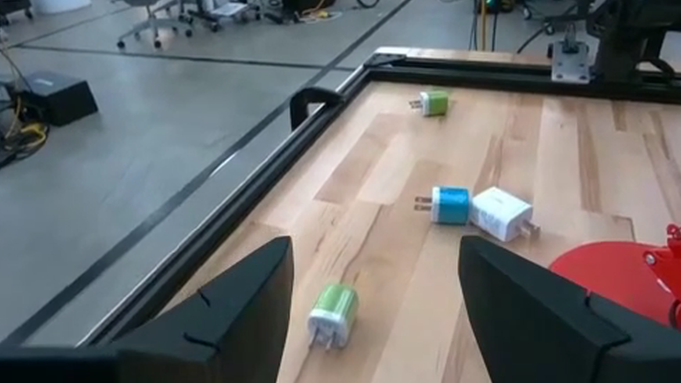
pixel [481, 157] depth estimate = 0.53m
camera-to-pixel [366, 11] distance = 4.30m
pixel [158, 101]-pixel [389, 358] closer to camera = pixel [389, 358]
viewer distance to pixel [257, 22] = 4.27m
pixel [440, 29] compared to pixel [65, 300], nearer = pixel [65, 300]
